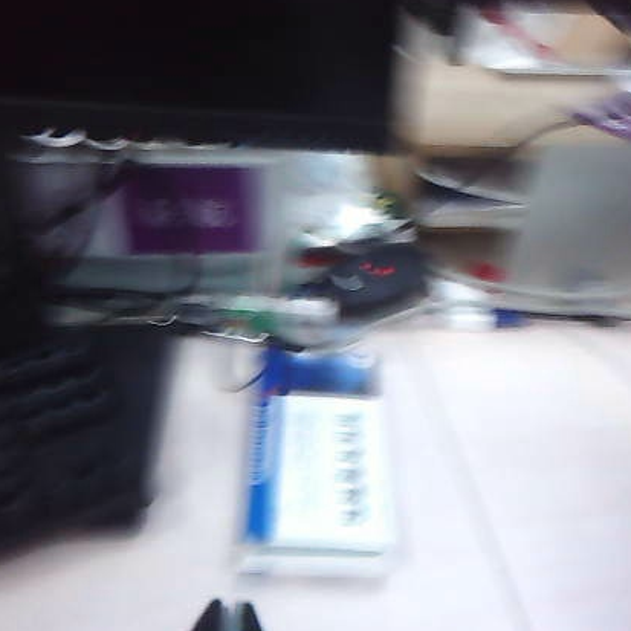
> Depth reading at the black keyboard seen at (x=19, y=448) in centimeters?
44.6cm
> For the black keyboard seen at (x=19, y=448), what's the left/right correction for the gripper in centimeters?
Left by 17.3cm
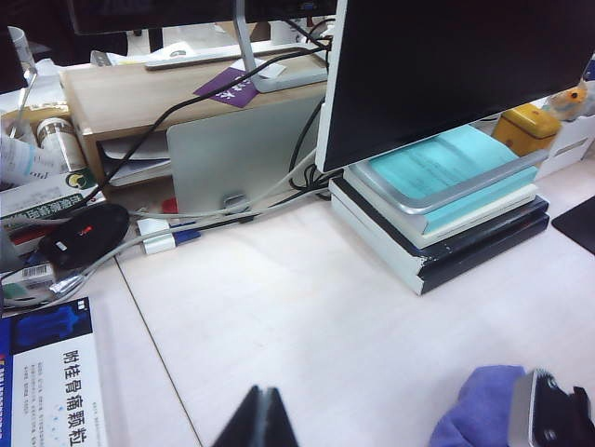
> Depth reading at the purple rag seen at (x=476, y=423) in centimeters?
39.4cm
> For the purple rag seen at (x=476, y=423), what's the left/right correction for the gripper in centimeters?
Right by 16.6cm
